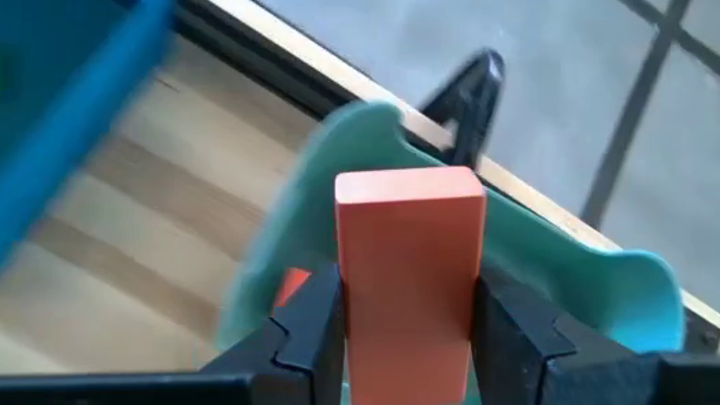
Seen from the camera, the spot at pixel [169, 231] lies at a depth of 248 mm.
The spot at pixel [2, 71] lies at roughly 237 mm from the camera.
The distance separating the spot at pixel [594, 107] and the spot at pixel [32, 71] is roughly 1524 mm.
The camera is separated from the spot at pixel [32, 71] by 241 mm.
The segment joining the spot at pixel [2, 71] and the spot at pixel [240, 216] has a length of 148 mm.
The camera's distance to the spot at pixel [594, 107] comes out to 1422 mm.
